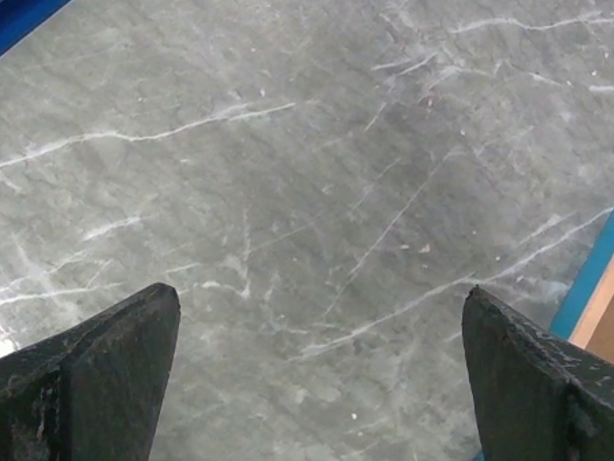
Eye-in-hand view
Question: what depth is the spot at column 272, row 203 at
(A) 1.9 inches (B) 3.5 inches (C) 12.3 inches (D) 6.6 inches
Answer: C

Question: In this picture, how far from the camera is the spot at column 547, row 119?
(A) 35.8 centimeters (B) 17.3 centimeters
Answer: A

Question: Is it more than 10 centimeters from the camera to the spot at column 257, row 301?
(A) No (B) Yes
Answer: B

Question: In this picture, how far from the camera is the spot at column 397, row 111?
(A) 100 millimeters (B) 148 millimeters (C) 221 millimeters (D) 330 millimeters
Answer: D

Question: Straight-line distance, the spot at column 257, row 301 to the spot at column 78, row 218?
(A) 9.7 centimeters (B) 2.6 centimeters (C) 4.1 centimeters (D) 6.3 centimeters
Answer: A

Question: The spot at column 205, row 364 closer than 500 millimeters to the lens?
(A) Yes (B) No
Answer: A

